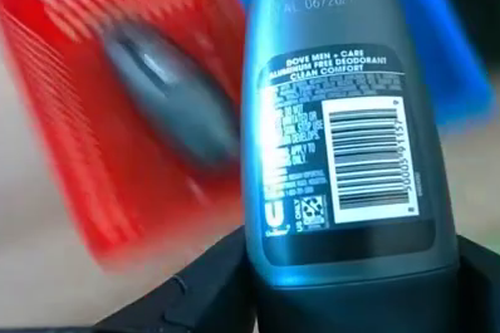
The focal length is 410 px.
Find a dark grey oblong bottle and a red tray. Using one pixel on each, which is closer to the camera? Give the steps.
Dark grey oblong bottle: at (351, 234), depth ≈ 7.6 cm
Red tray: at (145, 201), depth ≈ 23.3 cm
Compare the depths: 7.6 < 23.3
Closer to the camera: dark grey oblong bottle
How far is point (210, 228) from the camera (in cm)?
24.5
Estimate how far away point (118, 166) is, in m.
0.233
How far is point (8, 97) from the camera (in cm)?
23.3
